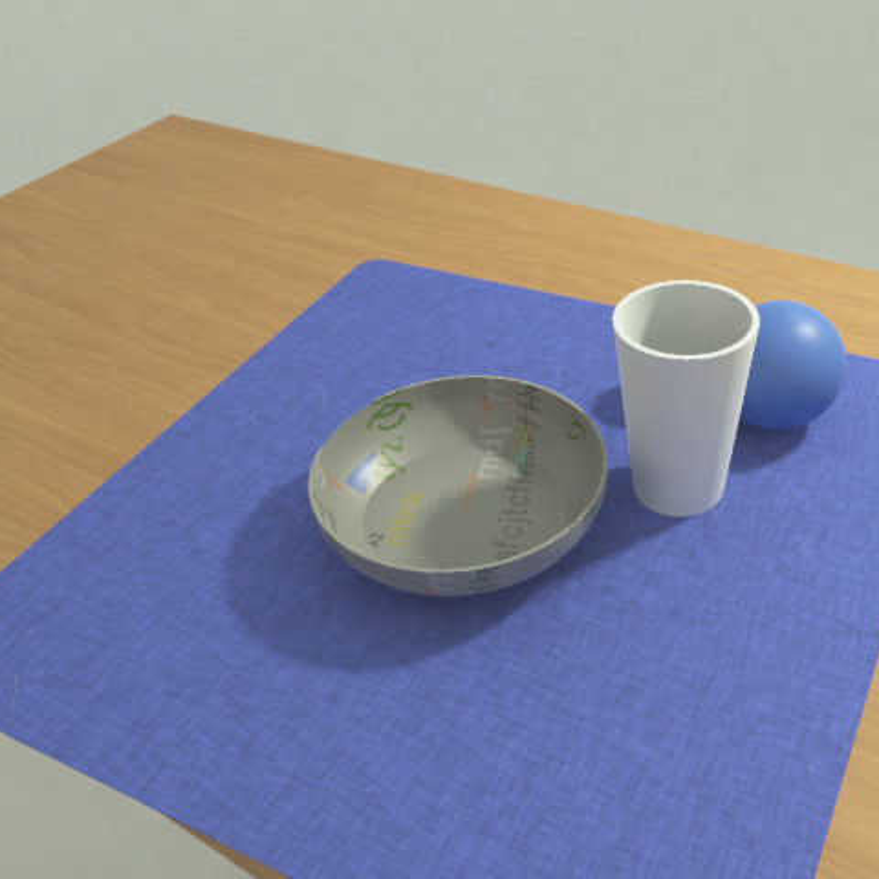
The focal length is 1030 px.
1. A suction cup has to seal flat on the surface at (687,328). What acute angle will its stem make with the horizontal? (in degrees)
6°
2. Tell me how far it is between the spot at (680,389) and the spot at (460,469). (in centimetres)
14 centimeters
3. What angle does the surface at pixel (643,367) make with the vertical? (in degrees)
6°
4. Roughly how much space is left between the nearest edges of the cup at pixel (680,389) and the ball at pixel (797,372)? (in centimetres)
2 centimeters
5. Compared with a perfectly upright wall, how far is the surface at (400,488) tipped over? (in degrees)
90°
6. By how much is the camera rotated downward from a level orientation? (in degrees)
39°
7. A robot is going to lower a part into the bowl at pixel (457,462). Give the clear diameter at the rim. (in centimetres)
14 centimeters
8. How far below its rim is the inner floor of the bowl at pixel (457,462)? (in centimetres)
3 centimeters
